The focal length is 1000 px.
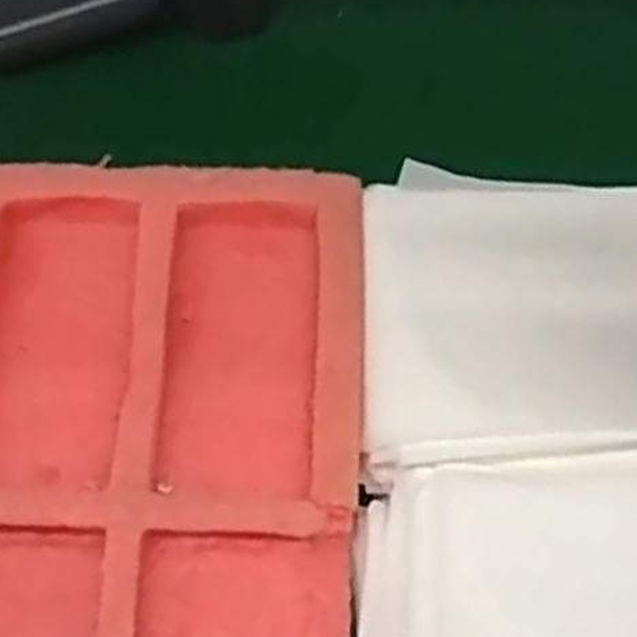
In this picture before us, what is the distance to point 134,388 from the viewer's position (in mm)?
428

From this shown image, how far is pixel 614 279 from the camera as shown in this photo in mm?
439

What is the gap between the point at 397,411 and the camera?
42.7 centimetres

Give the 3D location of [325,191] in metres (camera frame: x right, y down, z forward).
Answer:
(0.003, -0.056, 0.469)

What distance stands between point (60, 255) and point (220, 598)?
0.18 meters

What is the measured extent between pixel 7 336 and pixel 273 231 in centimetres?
13.2

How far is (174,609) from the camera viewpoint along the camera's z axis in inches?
16.10

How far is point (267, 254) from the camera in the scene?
478 millimetres

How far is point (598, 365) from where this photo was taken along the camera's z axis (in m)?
0.42

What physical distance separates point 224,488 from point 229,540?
0.02m

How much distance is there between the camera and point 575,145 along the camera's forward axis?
568 millimetres

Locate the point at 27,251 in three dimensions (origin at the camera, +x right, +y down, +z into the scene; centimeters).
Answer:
(-13.5, -2.9, 46.8)

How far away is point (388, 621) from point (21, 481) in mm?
168

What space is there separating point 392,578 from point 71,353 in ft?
0.58

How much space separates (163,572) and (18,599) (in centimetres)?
6.1

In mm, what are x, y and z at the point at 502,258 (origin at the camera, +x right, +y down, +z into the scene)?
(80, -25, 443)

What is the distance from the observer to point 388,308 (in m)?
0.44

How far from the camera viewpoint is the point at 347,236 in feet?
1.50
